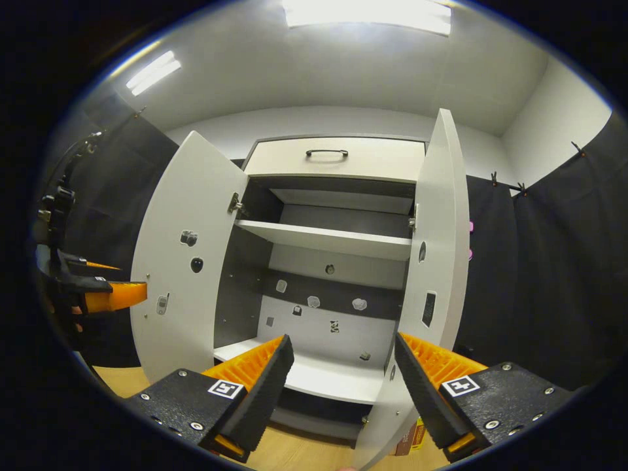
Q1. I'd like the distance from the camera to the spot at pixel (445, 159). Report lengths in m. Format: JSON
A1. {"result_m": 0.196}

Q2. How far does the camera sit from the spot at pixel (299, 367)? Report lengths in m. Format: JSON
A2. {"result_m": 0.540}

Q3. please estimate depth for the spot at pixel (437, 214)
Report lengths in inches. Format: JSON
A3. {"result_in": 8.7}

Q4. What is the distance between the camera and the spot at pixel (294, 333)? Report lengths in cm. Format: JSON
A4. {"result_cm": 69.9}

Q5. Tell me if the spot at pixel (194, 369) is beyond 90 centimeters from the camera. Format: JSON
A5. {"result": false}

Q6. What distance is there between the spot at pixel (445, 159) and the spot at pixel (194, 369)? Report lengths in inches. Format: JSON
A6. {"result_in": 28.8}

